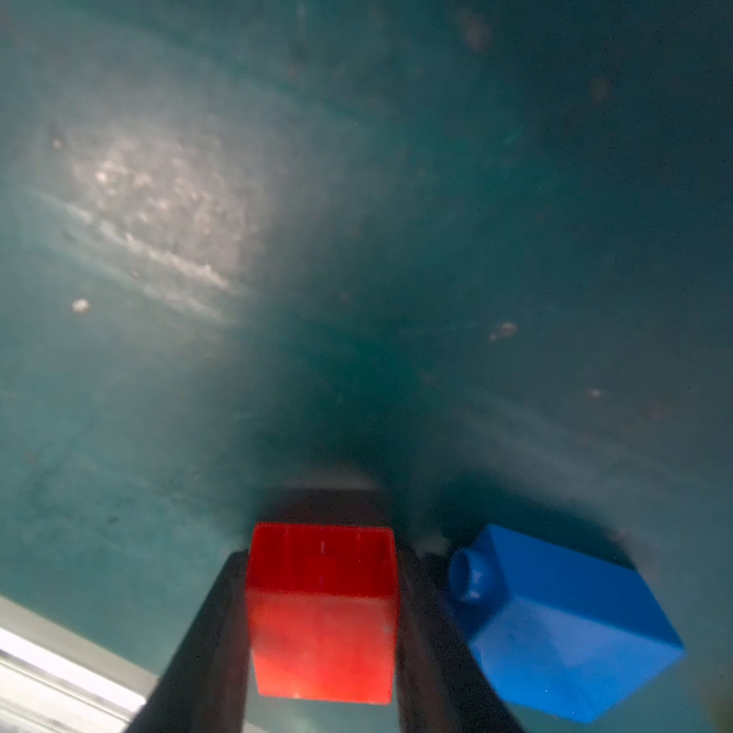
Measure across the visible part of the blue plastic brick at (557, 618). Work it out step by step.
Physical span ≈ 4.6 cm
Edges: (494, 524), (616, 705)
Span in the image = sqrt((616 - 494)^2 + (705 - 524)^2) = 218 px
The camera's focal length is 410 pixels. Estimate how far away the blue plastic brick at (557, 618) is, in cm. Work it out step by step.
Distance = focal length * physical span / span in the image = 410 * 4.6 / 218 = 8.7 cm
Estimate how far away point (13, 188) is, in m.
0.067
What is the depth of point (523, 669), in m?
0.087
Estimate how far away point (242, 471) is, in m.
0.091
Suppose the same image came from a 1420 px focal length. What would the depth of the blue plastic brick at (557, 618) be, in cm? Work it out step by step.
Distance = focal length * physical span / span in the image = 1420 * 4.6 / 218 = 30.0 cm
